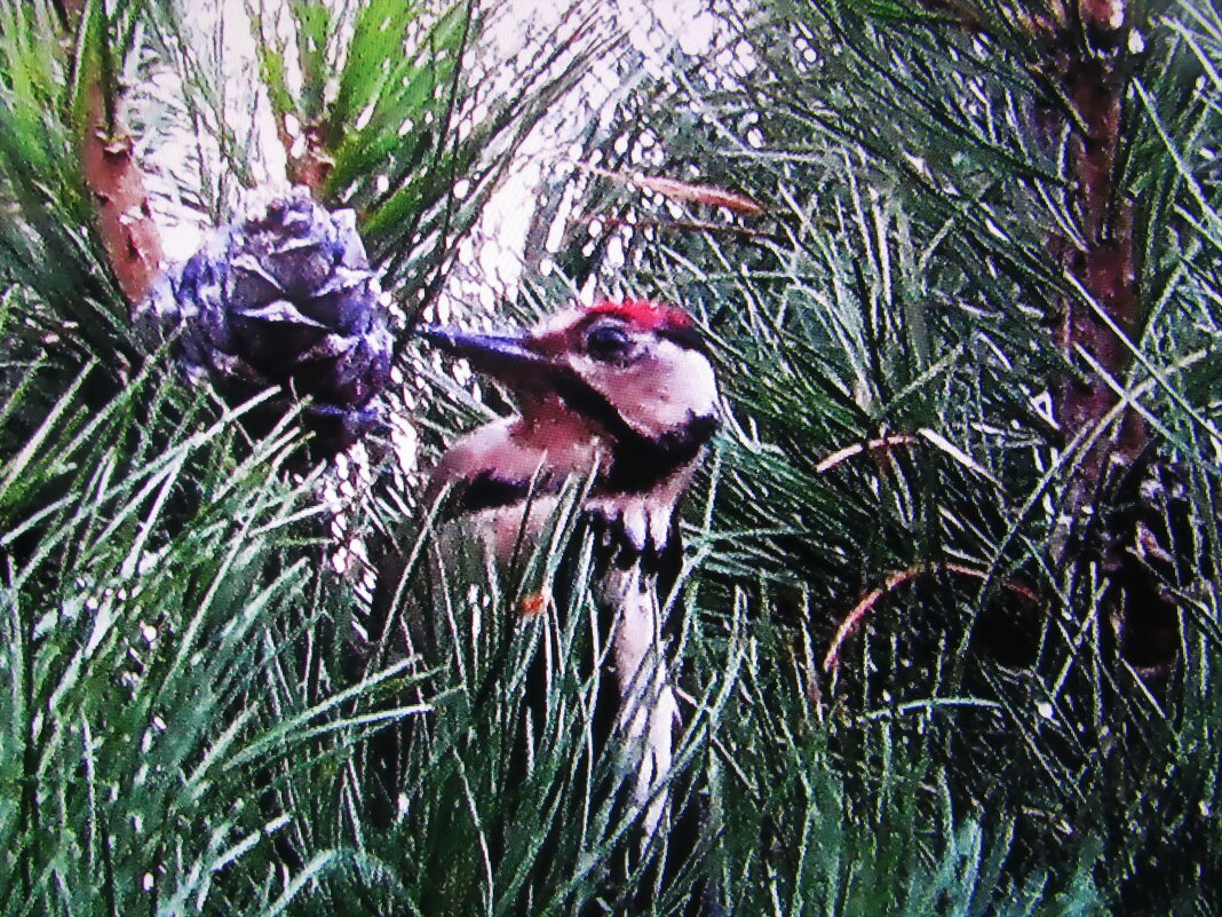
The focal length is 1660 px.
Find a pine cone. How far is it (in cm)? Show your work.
Location: (282, 318)
Endpoints: (203, 247), (379, 409)
Apparent span = √((379 - 203)² + (409 - 247)²) = 239 px
True span ≈ 5.0 cm
Depth = focal length × true span / apparent span = 1660 × 5.0 / 239 = 34.7 cm
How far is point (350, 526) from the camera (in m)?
0.378
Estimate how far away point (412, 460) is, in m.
0.401
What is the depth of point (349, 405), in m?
0.360
